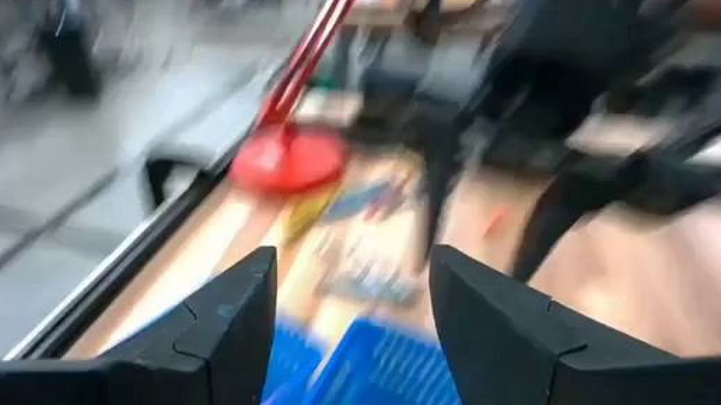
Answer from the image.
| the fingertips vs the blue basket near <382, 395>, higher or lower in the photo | Higher |
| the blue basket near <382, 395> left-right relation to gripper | Right |
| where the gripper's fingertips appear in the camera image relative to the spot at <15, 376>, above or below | Above |
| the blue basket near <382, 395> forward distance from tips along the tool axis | 0.160 meters |
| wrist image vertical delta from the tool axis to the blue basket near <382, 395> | 0.196 meters down |
